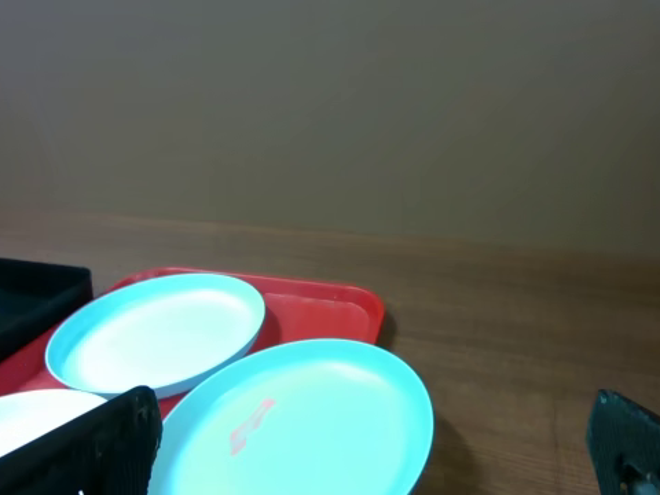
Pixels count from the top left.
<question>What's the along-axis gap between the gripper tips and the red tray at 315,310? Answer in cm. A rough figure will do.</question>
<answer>32 cm</answer>
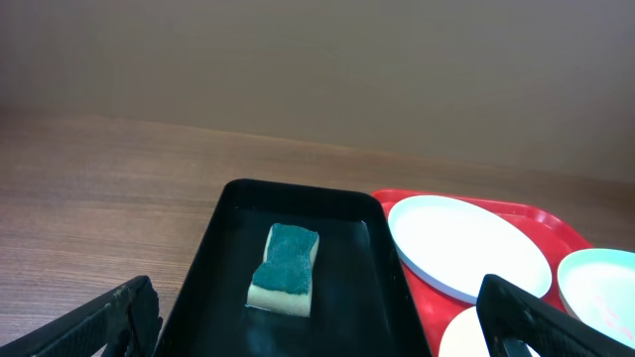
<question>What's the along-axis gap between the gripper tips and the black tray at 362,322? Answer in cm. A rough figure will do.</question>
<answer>13 cm</answer>
